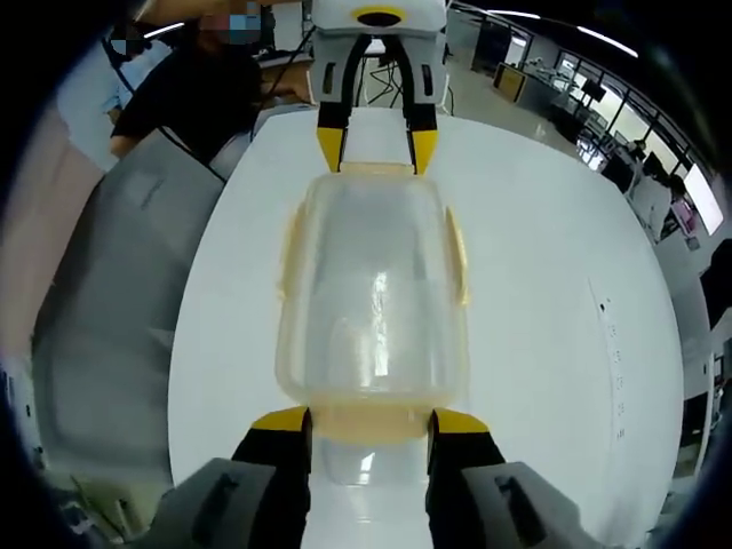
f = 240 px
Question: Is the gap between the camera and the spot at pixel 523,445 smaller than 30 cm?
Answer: yes

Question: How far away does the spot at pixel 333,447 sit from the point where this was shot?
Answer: 17.8 cm

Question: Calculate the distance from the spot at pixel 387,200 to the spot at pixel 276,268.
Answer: 13.7 cm

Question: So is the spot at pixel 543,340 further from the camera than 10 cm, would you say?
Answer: yes

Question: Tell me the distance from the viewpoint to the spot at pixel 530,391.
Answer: 19.9 cm

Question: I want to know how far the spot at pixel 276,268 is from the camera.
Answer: 24.8 cm

